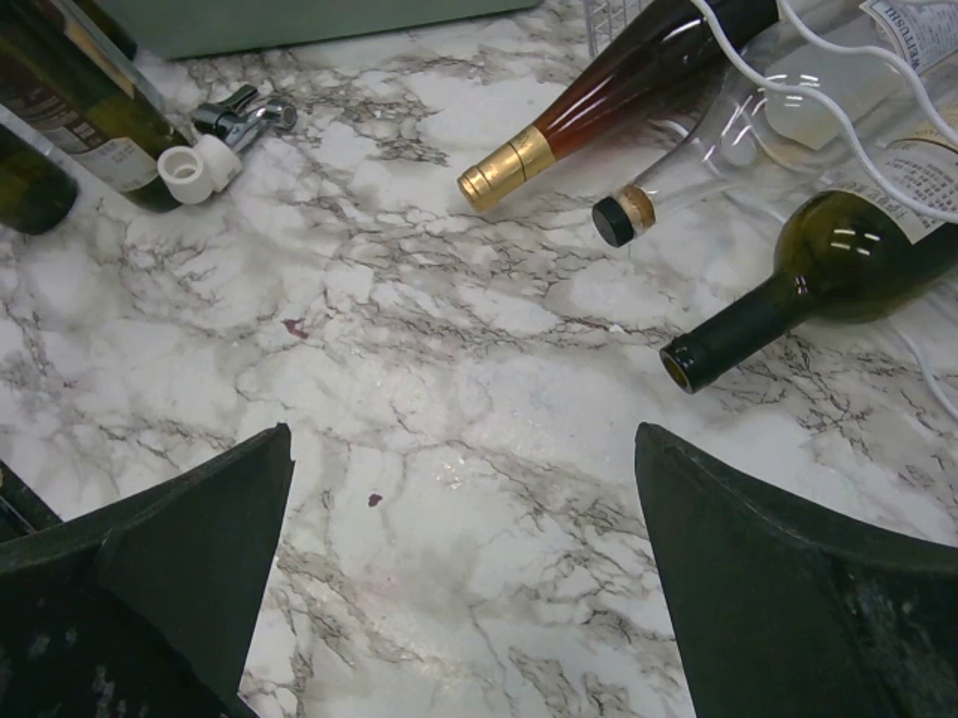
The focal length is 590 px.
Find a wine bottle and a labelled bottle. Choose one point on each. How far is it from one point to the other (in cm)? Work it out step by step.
Wine bottle: pixel (856, 255), depth ~ 28.3 cm
Labelled bottle: pixel (54, 89), depth ~ 39.4 cm
Offset across the image ~ 49.2 cm
Depth offset = 39.4 - 28.3 = 11.1 cm
Distance = sqrt(offset across the image**2 + depth offset**2) = sqrt(49.2**2 + 11.1**2) = 50.4 cm
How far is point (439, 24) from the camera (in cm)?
51.3
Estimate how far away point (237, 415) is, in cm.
42.1
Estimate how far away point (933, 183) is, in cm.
27.3
